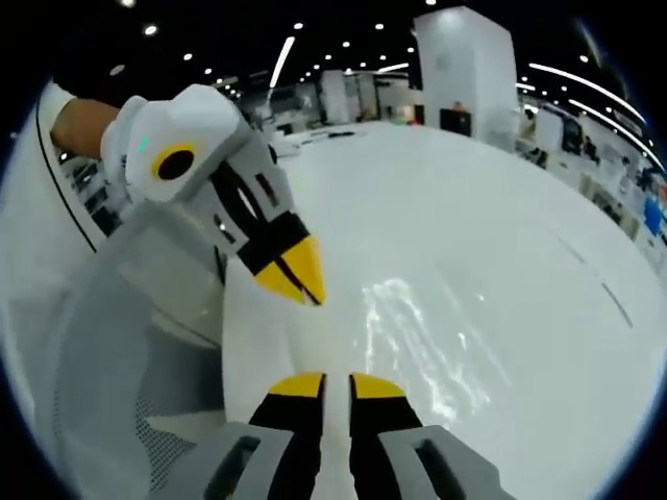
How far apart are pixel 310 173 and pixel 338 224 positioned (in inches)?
12.01

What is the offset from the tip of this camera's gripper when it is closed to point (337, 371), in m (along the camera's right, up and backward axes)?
(-0.009, -0.038, -0.050)

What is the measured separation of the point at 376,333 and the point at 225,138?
20.1 cm

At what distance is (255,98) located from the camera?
3.600m

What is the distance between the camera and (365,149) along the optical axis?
0.734m

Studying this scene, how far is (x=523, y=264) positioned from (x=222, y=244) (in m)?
0.366

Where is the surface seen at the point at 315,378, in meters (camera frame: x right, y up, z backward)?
(-0.009, -0.054, -0.095)

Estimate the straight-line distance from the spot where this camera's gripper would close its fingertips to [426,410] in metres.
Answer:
0.089

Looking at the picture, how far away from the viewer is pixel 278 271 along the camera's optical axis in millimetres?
152

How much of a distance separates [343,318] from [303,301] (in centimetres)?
7.2

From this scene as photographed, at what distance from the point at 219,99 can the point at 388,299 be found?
0.759 feet

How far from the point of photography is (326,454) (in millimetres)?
122

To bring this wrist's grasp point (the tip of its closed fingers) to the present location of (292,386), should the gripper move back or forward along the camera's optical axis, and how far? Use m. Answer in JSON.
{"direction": "back", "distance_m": 0.044}

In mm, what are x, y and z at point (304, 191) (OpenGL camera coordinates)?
(-67, 168, -479)

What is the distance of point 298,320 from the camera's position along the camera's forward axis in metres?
0.225

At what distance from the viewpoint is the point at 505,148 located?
5.126 ft

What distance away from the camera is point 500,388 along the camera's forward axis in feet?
0.433

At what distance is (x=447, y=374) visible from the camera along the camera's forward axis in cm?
15.7

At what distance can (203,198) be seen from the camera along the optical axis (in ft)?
0.438

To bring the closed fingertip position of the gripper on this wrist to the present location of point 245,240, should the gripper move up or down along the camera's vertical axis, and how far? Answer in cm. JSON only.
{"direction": "up", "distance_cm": 7.3}

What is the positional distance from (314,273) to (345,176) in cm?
43.2

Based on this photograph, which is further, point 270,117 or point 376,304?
point 270,117

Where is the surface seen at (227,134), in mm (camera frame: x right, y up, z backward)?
(-62, 76, -102)

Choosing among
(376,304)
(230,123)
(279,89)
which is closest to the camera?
(230,123)

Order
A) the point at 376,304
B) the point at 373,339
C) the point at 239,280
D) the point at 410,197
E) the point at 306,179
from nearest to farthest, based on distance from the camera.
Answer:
1. the point at 373,339
2. the point at 376,304
3. the point at 239,280
4. the point at 410,197
5. the point at 306,179

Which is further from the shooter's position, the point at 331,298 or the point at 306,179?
the point at 306,179
